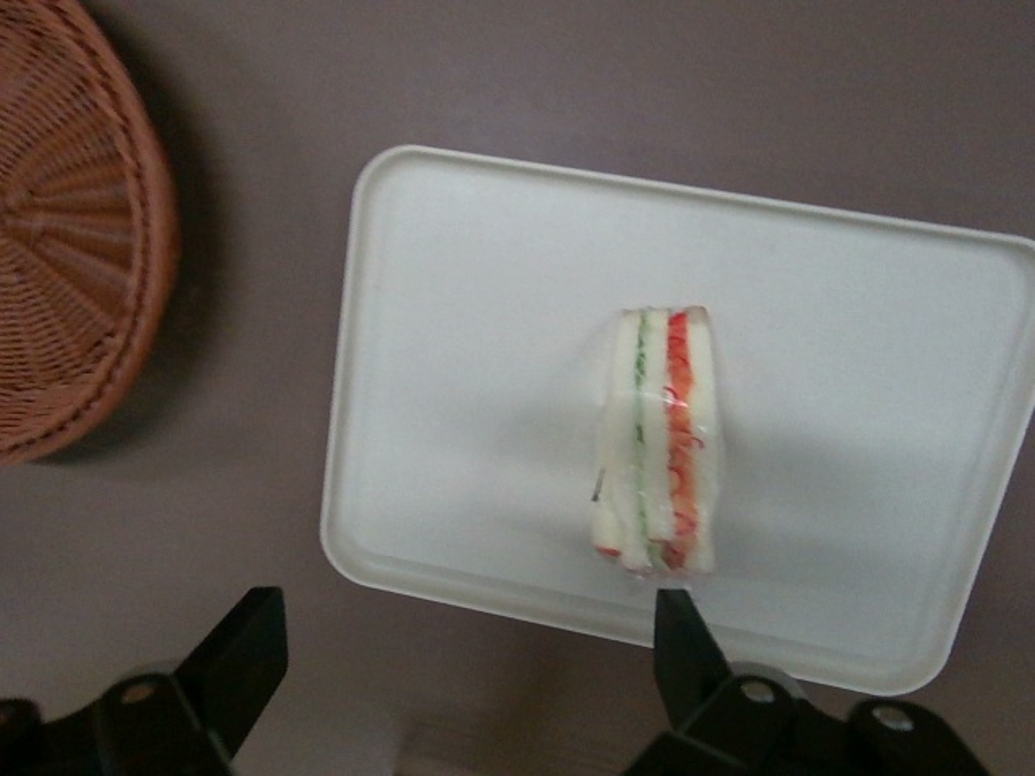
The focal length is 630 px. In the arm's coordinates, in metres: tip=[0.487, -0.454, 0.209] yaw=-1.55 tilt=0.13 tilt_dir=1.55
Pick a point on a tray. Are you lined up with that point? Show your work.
Tray: pixel (875, 343)
Where the gripper would land: (546, 428)
Gap right in the picture ≈ 0.178 m
Gap up in the picture ≈ 0.050 m
Picture right, in the arm's axes = (cos(yaw), sin(yaw)) = (cos(-1.55), sin(-1.55)) = (0.021, -1.000)
Picture up, in the arm's axes = (-sin(yaw), cos(yaw)) = (1.000, 0.021)
Move = gap right × picture right + gap up × picture up = 0.178 × (0.021, -1.000) + 0.050 × (1.000, 0.021) = (0.054, -0.177) m
New position = tip + move = (0.487, -0.454) + (0.054, -0.177) = (0.541, -0.631) m
Distance to move = √(0.054² + (-0.177)²) = 0.185 m
Lined up (within 0.02 m)? 0.185 ≥ 0.02, so no
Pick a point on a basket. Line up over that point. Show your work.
Basket: pixel (88, 202)
Where the gripper would land: (546, 428)
Gap right in the picture ≈ -0.270 m
Gap up in the picture ≈ 0.134 m
Picture right, in the arm's axes = (cos(yaw), sin(yaw)) = (cos(-1.55), sin(-1.55)) = (0.021, -1.000)
Picture up, in the arm's axes = (-sin(yaw), cos(yaw)) = (1.000, 0.021)
Move = gap right × picture right + gap up × picture up = -0.270 × (0.021, -1.000) + 0.134 × (1.000, 0.021) = (0.128, 0.273) m
New position = tip + move = (0.487, -0.454) + (0.128, 0.273) = (0.615, -0.181) m
Distance to move = √(0.128² + 0.273²) = 0.302 m
Lined up to begin with (within 0.02 m)? 0.302 ≥ 0.02, so no
